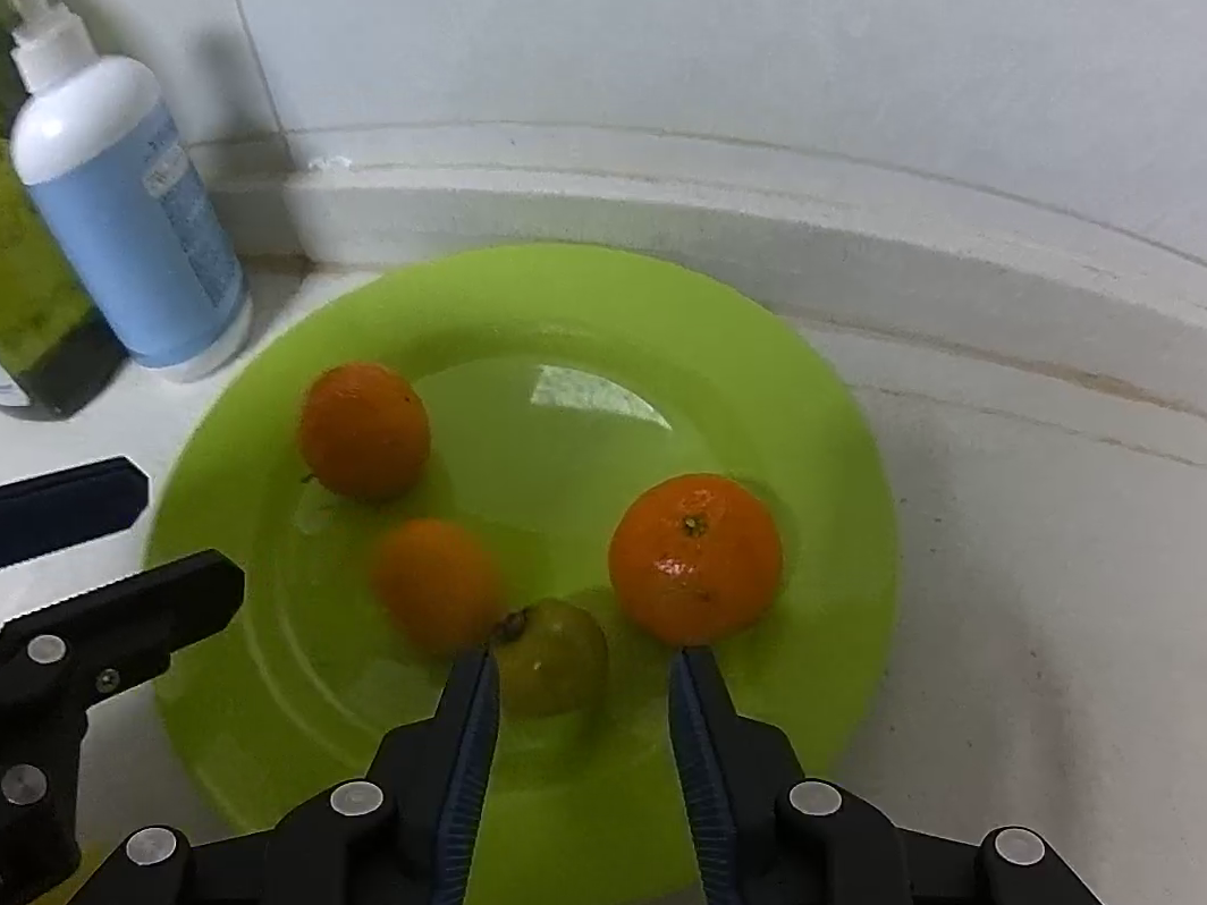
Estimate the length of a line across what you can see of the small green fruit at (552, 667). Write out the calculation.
Real span: about 2.8 cm
Edge pixels: (548, 599), (556, 716)
Apparent span = sqrt((556 - 548)^2 + (716 - 599)^2) = 117 px
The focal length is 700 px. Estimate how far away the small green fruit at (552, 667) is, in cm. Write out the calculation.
Distance from the camera = focal length * real span / apparent span = 700 * 2.8 / 117 = 16.8 cm
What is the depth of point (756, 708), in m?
0.16
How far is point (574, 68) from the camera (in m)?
0.21
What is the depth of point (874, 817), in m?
0.07
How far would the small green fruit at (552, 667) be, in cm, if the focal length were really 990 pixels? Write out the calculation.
Distance from the camera = focal length * real span / apparent span = 990 * 2.8 / 117 = 23.7 cm
